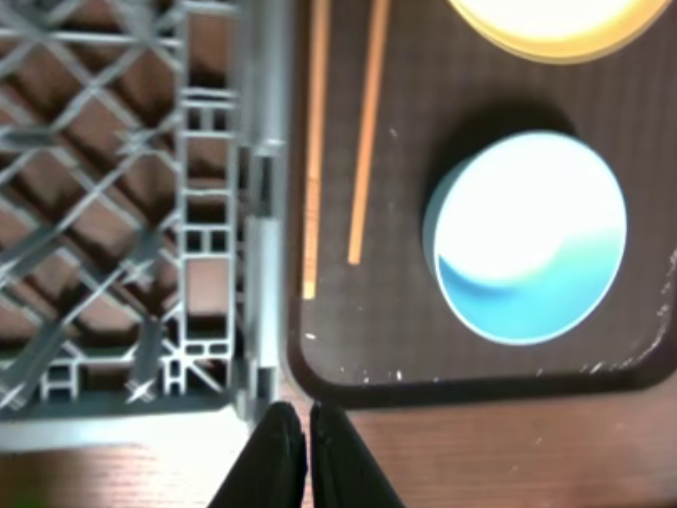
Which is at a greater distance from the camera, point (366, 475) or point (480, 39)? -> Point (480, 39)
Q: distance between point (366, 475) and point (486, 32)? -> Roughly 31.8 cm
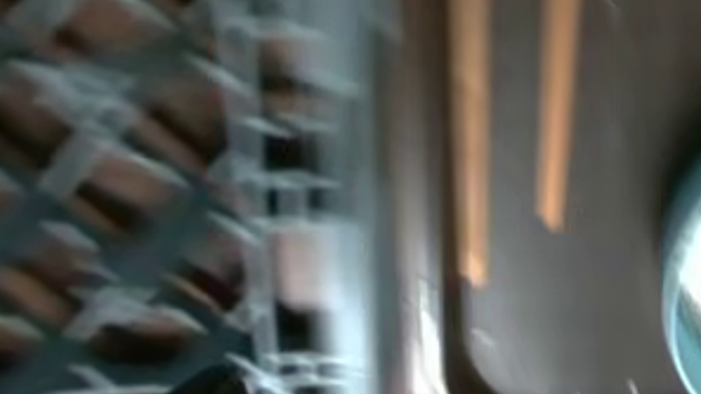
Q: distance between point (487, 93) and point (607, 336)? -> Roughly 10.9 cm
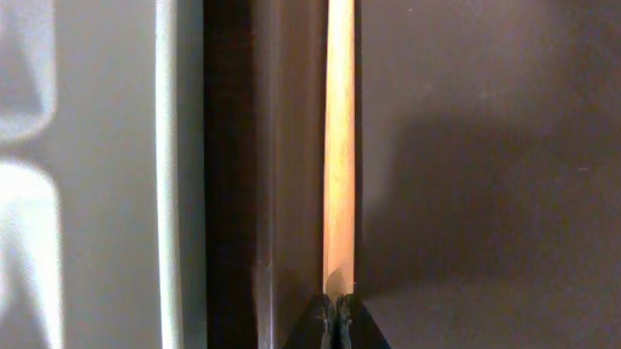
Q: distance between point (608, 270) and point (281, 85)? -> Roughly 8.3 cm
